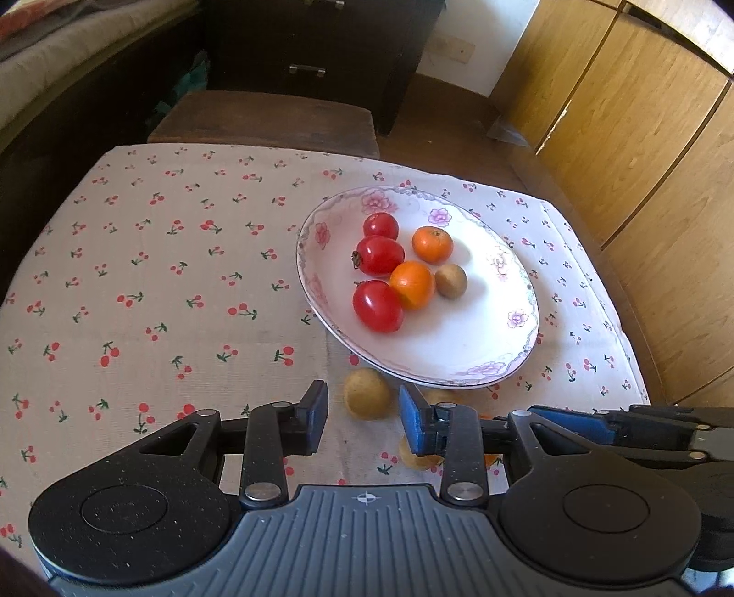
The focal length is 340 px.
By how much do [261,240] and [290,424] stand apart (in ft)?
0.619

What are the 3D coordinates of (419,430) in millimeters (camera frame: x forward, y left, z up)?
(104, -17, -38)

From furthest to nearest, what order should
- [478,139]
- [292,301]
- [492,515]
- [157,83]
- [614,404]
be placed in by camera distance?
[478,139]
[157,83]
[614,404]
[292,301]
[492,515]

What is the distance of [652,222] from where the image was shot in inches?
21.60

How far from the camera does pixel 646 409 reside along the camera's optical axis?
0.138 m

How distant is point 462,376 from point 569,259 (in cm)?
26.0

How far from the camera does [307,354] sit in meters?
0.212

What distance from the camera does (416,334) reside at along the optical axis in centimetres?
23.4

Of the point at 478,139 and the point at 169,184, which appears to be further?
the point at 478,139

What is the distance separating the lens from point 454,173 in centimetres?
90.9

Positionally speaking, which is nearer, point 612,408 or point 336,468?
point 336,468

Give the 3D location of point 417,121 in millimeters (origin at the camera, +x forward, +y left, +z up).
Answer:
(1035, -174, 647)

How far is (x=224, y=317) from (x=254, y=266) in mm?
49

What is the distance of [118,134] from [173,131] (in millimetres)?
160

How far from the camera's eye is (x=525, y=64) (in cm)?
90.1

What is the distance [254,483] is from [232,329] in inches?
6.22

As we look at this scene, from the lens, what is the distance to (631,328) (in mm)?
612

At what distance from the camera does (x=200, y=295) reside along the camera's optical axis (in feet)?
0.696

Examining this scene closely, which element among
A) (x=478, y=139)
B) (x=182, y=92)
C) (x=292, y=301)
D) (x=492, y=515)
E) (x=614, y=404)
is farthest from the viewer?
(x=478, y=139)

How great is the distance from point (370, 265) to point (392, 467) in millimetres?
135

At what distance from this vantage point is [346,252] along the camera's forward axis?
258mm

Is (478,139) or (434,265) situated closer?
(434,265)

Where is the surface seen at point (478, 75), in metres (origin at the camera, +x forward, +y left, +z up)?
(1.069, -0.444, 0.932)
